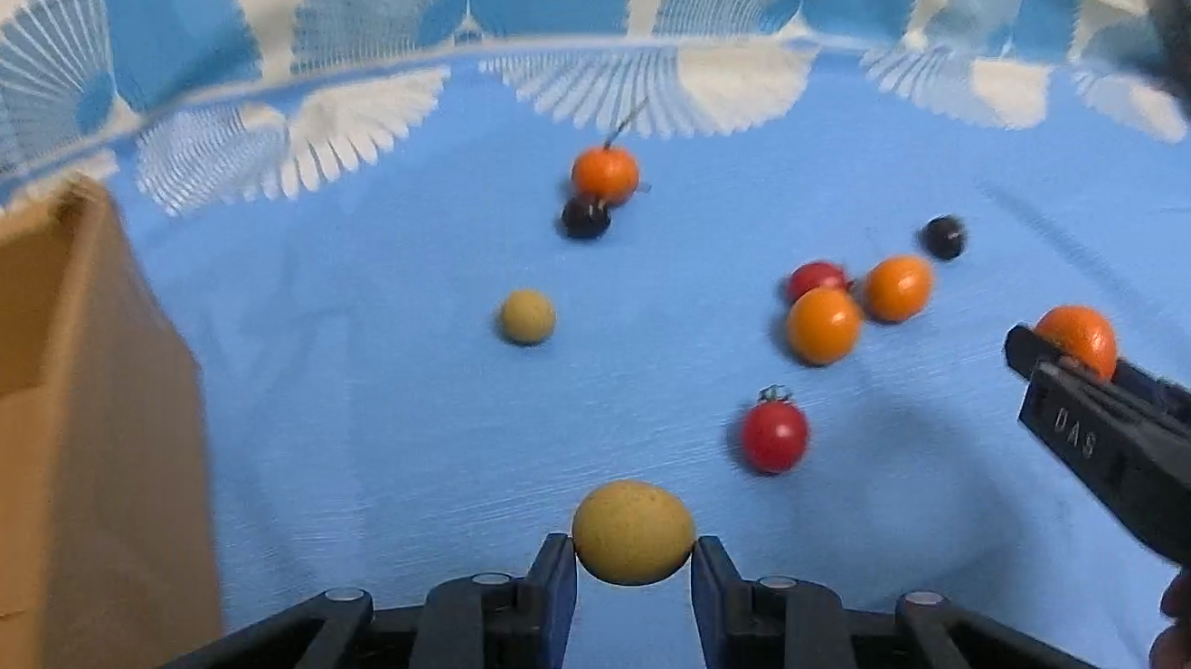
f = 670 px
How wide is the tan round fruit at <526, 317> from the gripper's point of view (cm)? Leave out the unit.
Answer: 2.7
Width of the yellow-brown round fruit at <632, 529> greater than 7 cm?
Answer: No
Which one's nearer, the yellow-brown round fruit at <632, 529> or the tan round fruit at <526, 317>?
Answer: yellow-brown round fruit
